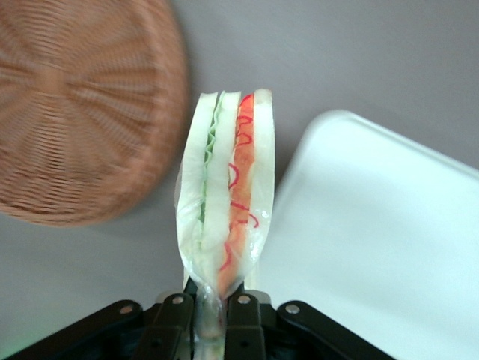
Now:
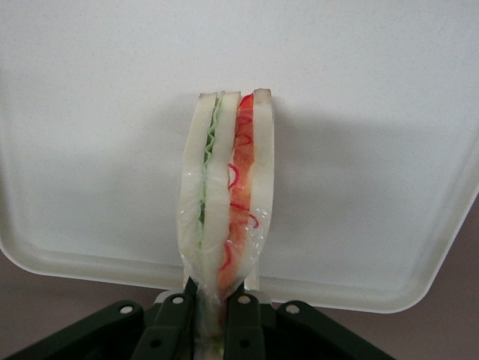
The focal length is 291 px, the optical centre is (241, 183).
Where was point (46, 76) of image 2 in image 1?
[322, 201]
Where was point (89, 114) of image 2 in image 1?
[335, 228]
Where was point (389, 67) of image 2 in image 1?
out of view
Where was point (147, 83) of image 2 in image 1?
[381, 223]
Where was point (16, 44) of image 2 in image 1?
[316, 181]
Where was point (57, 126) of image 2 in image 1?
[310, 228]
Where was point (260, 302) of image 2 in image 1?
on the gripper
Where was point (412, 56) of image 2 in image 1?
out of view
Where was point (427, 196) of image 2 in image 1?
out of view
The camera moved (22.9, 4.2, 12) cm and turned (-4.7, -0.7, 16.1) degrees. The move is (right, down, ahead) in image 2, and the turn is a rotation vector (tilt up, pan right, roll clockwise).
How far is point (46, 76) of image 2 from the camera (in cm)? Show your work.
In image 1: (322, 201)
Lens distortion: small
Without the rotation = (322, 201) rotated by (4.7, 0.7, -16.1) degrees = (324, 154)
Disparity in x = 324 − 46 = 278 px
Pixels from centre = 324 − 241 = 83 px
Depth = (focal length × move right − pixels from centre × move ahead) ÷ disparity = (291 × 22.9 − 83 × 12) ÷ 278 = (6663.9 − 996) ÷ 278 = 5667.9 ÷ 278 = 20.4 cm
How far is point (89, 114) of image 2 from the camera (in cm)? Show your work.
In image 1: (335, 228)
Lens distortion: small
Without the rotation = (335, 228) rotated by (4.7, 0.7, -16.1) degrees = (344, 176)
Disparity in x = 344 − 89 = 255 px
Pixels from centre = 344 − 241 = 103 px
Depth = (focal length × move right − pixels from centre × move ahead) ÷ disparity = (291 × 22.9 − 103 × 12) ÷ 255 = (6663.9 − 1236) ÷ 255 = 5427.9 ÷ 255 = 21.3 cm
